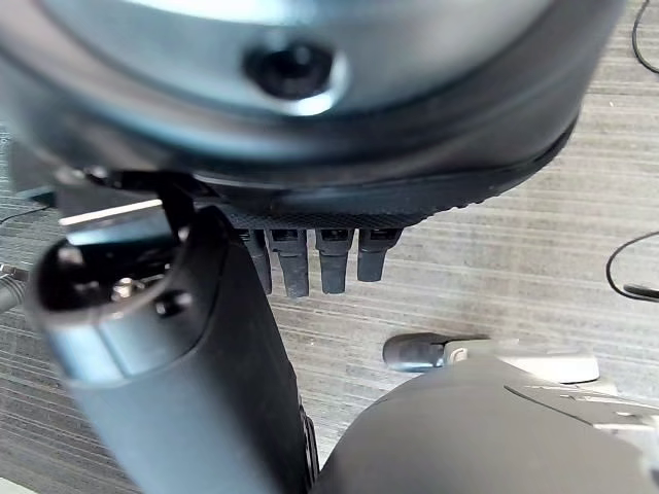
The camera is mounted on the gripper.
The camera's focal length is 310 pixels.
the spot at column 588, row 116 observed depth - 57.0 cm
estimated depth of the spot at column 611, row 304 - 55.1 cm
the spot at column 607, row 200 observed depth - 55.7 cm
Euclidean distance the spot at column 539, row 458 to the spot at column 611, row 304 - 62.8 cm
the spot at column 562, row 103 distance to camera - 6.1 cm
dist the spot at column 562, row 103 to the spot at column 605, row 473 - 11.2 cm
